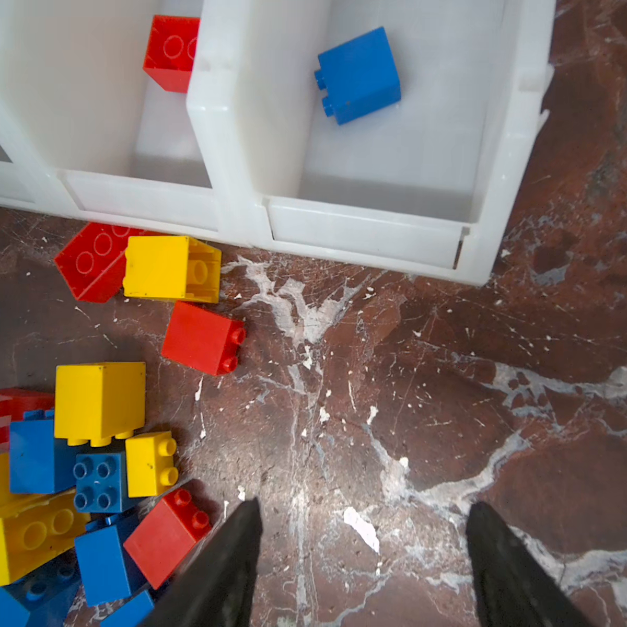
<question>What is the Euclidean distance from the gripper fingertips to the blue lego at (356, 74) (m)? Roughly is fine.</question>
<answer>0.20</answer>
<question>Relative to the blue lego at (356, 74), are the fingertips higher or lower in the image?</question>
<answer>lower</answer>
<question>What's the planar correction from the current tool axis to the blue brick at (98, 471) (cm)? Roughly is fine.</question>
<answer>15 left, then 8 down</answer>
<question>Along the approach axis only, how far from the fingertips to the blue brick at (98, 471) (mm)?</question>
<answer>81</answer>
